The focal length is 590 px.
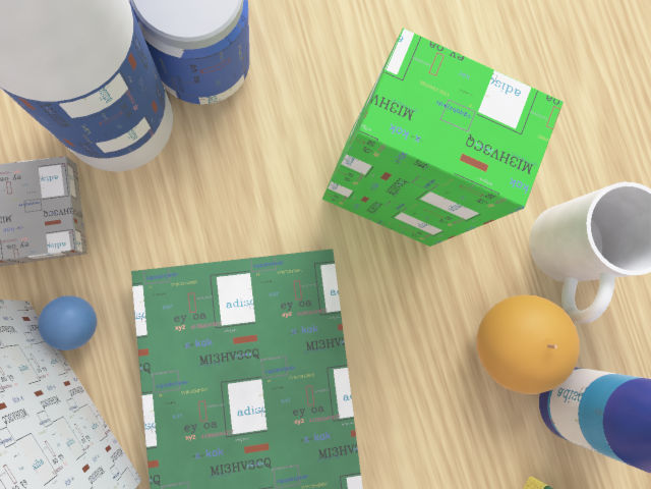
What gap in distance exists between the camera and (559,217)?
457mm

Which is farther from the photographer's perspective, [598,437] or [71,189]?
[71,189]

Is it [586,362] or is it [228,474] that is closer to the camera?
[228,474]

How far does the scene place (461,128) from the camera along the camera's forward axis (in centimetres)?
31.8

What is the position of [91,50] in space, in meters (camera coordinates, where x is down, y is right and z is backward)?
(-0.095, -0.115, -0.287)

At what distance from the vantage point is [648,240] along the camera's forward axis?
1.459 feet

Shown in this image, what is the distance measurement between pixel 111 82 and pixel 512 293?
0.349 metres

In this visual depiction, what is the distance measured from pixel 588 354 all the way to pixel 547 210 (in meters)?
0.126

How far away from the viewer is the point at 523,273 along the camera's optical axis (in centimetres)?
49.8

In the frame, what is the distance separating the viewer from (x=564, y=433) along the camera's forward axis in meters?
0.457

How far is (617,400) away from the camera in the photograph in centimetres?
38.8

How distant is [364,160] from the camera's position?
1.142 feet

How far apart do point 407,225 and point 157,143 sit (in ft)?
0.670

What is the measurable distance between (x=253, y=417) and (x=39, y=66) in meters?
0.277

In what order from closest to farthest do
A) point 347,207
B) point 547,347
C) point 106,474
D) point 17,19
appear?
point 17,19 → point 106,474 → point 547,347 → point 347,207

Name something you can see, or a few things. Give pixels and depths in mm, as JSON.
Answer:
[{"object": "mug", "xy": [612, 235], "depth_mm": 490}, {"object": "ball", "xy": [67, 323], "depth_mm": 414}, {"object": "box", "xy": [441, 144], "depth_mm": 315}]

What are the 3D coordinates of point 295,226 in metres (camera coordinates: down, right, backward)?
(-0.015, -0.025, -0.480)

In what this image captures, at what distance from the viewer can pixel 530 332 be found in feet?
1.385
